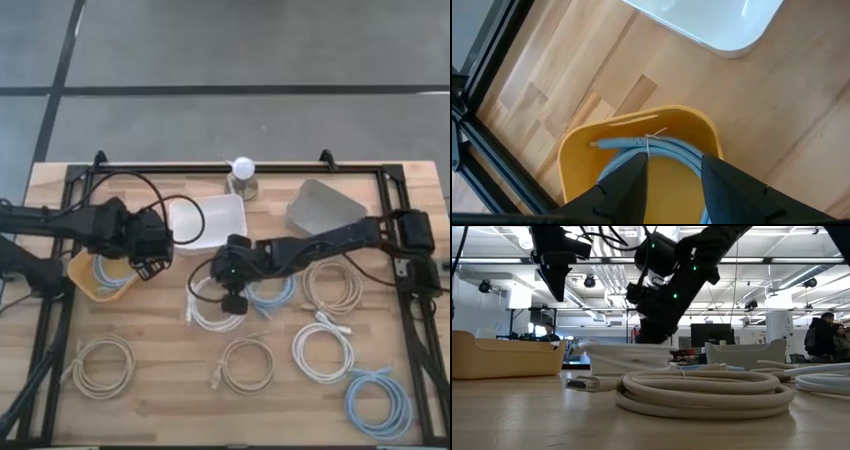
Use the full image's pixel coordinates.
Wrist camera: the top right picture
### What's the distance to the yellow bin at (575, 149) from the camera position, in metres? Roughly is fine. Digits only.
0.24

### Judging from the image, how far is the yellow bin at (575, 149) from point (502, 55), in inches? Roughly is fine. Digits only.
8

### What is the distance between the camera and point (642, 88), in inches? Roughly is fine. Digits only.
11

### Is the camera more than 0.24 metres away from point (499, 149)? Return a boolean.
True

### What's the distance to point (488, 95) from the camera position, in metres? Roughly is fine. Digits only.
0.37

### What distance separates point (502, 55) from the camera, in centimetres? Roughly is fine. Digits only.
35

